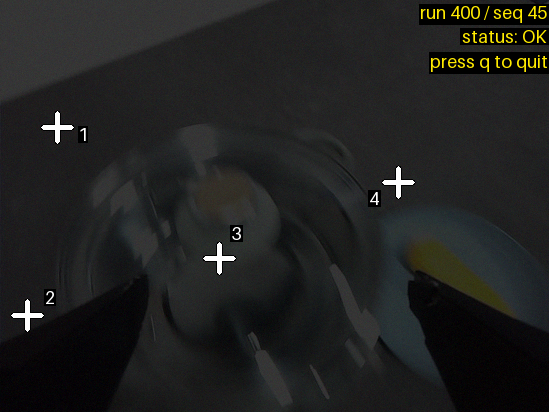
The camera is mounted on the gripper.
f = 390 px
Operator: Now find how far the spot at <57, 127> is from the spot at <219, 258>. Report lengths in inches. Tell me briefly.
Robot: Just about 16.5 in.
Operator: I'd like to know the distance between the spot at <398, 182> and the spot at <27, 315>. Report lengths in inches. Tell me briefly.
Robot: Estimated: 17.7 in.
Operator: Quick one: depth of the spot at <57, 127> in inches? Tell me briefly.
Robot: Close to 21.9 in.
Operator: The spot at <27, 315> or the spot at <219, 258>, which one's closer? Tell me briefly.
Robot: Looks like the spot at <219, 258>.
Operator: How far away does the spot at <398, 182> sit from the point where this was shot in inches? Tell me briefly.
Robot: Roughly 19.8 in from the viewpoint.
